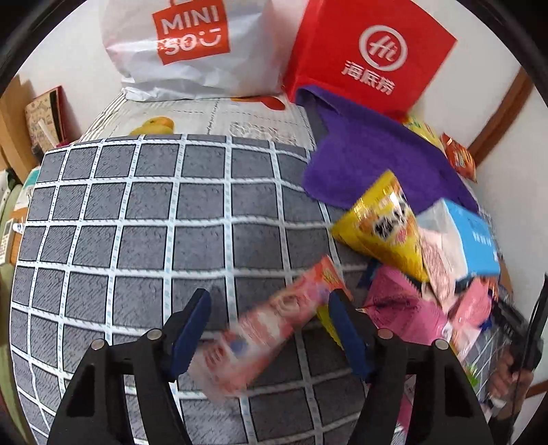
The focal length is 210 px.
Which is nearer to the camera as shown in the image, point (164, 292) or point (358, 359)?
point (358, 359)

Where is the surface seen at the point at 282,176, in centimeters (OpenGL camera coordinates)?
(1.1, 5.5, -18.1)

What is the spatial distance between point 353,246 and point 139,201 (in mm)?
174

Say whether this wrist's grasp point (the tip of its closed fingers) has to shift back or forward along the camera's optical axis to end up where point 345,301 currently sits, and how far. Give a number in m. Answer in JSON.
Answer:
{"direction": "back", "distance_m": 0.035}

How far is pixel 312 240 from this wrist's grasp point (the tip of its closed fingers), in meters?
0.057

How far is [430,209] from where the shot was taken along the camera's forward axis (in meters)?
0.185

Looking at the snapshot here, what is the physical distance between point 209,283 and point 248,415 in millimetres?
89

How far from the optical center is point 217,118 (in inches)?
8.54

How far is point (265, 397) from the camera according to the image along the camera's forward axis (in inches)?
4.02

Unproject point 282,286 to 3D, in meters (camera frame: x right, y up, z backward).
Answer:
(0.008, -0.033, -0.141)

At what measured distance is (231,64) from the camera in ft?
0.644

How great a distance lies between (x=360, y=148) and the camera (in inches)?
10.01

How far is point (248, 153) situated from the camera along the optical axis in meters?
0.183

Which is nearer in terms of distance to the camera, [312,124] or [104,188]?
[104,188]

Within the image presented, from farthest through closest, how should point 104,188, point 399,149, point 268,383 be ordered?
point 399,149 → point 104,188 → point 268,383

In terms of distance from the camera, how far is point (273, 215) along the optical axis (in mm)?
163

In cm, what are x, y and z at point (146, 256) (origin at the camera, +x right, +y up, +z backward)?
(-8.4, -1.2, -12.6)

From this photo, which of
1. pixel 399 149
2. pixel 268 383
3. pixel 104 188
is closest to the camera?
pixel 268 383

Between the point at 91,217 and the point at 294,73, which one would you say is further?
the point at 294,73

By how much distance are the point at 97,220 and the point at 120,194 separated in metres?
0.029

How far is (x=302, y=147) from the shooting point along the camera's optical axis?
22.4cm

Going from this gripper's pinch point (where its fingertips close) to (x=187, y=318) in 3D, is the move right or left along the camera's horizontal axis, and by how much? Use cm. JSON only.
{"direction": "left", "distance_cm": 3.6}

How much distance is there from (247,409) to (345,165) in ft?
0.634

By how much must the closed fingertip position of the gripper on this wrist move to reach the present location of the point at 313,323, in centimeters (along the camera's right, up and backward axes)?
(3.0, -2.3, -0.3)

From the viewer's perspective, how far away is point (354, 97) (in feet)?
0.897

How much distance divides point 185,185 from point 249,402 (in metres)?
0.163

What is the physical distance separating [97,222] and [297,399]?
19.1 centimetres
